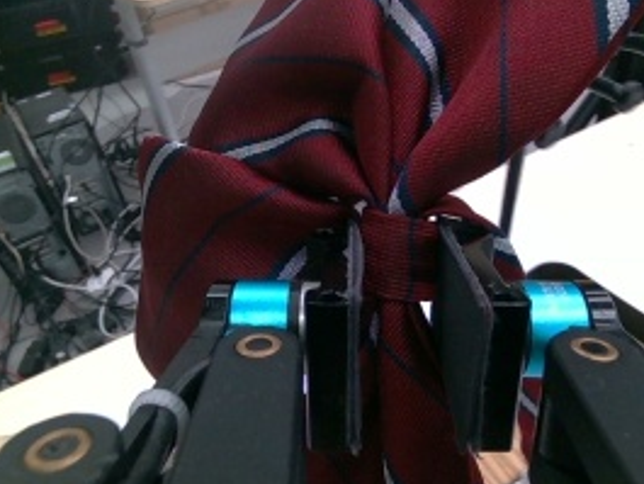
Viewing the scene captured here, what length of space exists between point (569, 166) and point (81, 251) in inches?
50.94

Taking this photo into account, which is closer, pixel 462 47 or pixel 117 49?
pixel 462 47

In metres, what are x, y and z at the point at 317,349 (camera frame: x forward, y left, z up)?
(0.081, 0.001, -0.016)

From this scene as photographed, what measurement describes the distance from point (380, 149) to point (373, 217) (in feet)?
0.041

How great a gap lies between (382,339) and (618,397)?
0.042 m

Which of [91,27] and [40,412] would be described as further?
[91,27]

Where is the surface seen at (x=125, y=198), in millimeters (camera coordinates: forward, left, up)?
(1708, 624, 140)

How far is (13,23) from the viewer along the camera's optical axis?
223.2 centimetres

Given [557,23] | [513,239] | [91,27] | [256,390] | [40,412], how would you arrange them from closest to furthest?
[256,390], [557,23], [40,412], [513,239], [91,27]

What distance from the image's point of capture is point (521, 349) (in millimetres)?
75

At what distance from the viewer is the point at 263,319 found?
0.083 meters

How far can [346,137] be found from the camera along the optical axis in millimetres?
102

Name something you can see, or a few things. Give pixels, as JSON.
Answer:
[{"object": "striped bow tie", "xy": [402, 130]}]

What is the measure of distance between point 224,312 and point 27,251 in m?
1.457

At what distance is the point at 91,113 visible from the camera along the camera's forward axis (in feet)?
7.531

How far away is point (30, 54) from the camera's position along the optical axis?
232.5 cm

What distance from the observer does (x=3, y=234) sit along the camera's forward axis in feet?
4.251

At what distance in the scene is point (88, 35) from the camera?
7.780 ft
